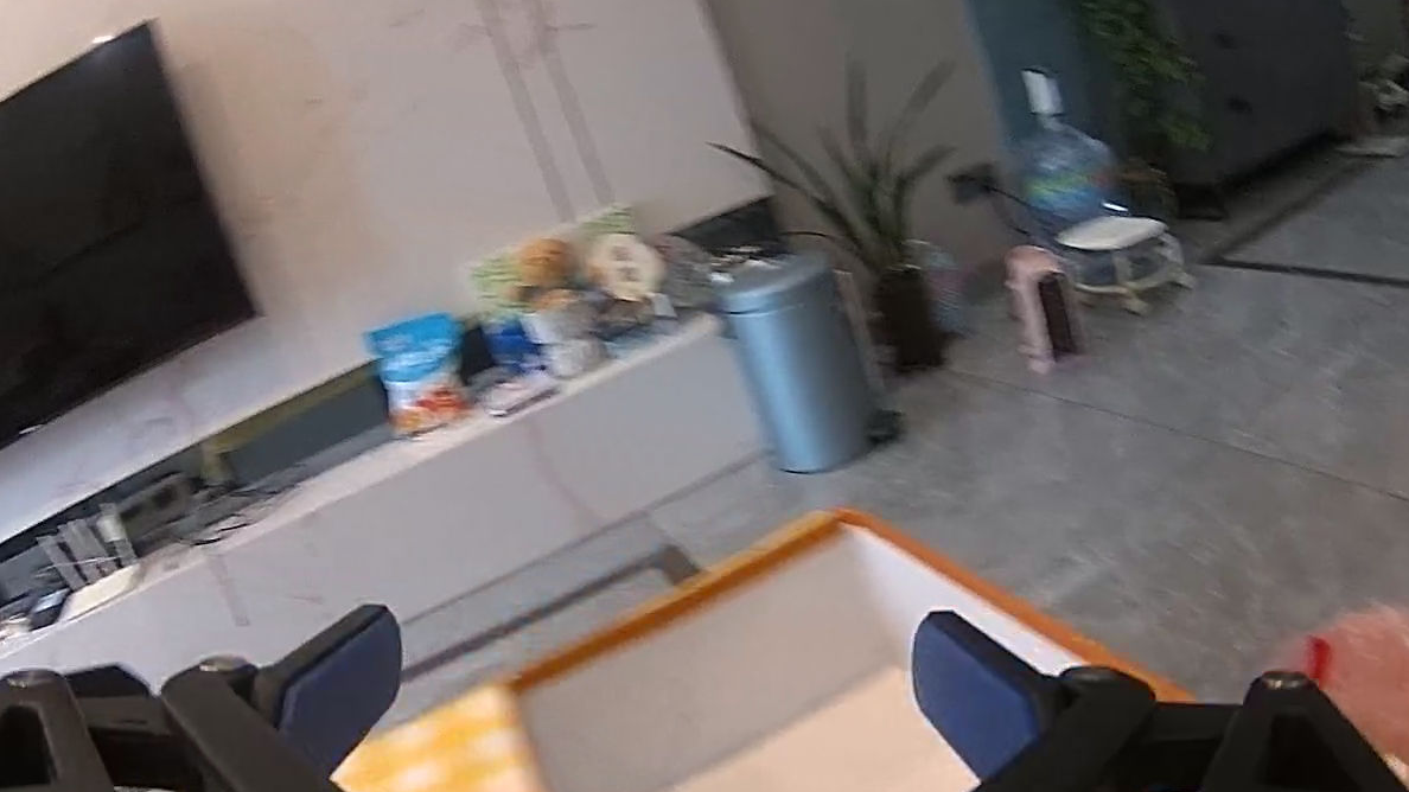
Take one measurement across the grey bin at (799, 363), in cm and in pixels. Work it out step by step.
Physical size ≈ 22.9 cm
Opposite edges: (745, 384), (856, 340)
Apparent size = √((856 - 745)² + (384 - 340)²) = 119 px
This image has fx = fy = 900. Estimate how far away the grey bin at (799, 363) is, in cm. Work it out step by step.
Depth = focal length × physical size / apparent size = 900 × 22.9 / 119 = 173.2 cm
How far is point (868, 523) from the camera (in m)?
0.45
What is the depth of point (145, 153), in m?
1.53
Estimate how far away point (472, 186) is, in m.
1.84
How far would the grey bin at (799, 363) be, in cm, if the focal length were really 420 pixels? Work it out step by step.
Depth = focal length × physical size / apparent size = 420 × 22.9 / 119 = 80.8 cm
